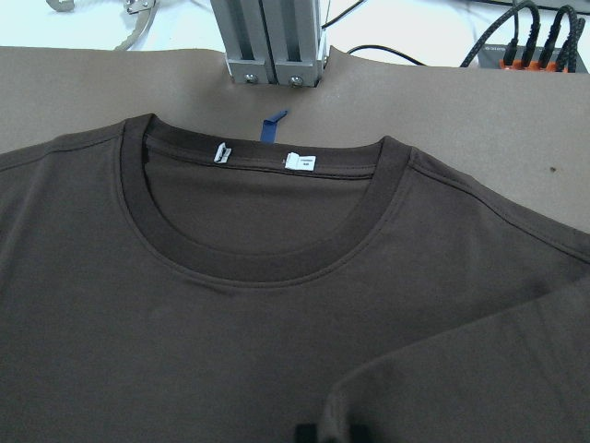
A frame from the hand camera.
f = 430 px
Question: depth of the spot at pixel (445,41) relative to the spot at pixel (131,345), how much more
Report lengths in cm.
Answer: Roughly 20.0 cm

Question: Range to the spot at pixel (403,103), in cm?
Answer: Roughly 29.9 cm

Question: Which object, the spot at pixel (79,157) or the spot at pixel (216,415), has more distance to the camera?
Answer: The spot at pixel (79,157)

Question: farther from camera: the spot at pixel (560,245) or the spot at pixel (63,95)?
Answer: The spot at pixel (63,95)

